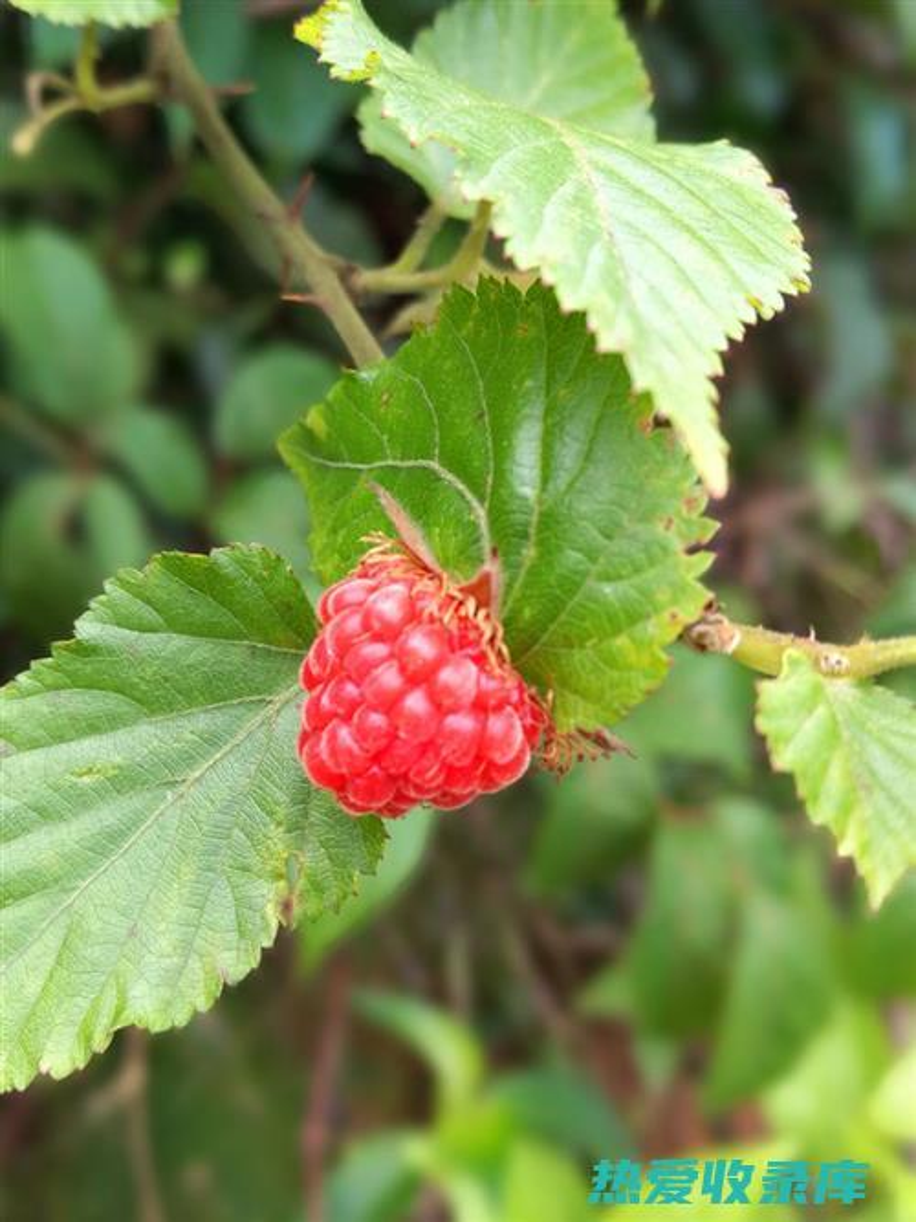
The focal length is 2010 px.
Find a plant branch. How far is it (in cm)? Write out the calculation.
Position in the image: (262, 195)
Edge pixels: (152, 33), (372, 360)
Span in the image = √((372 − 152)² + (360 − 33)²) = 394 px
True span ≈ 3.3 cm
Depth = focal length × true span / span in the image = 2010 × 3.3 / 394 = 16.8 cm
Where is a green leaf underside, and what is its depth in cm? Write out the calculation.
Position in the image: (519, 490)
Edge pixels: (387, 361), (673, 636)
Span in the image = √((673 − 387)² + (636 − 361)²) = 397 px
True span ≈ 2.7 cm
Depth = focal length × true span / span in the image = 2010 × 2.7 / 397 = 13.7 cm
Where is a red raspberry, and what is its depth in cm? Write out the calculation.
Position in the image: (411, 693)
Edge pixels: (361, 561), (453, 805)
Span in the image = √((453 − 361)² + (805 − 561)²) = 261 px
True span ≈ 1.7 cm
Depth = focal length × true span / span in the image = 2010 × 1.7 / 261 = 13.1 cm
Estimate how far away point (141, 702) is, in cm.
14.3
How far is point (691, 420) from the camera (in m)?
0.118
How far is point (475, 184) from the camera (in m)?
0.126
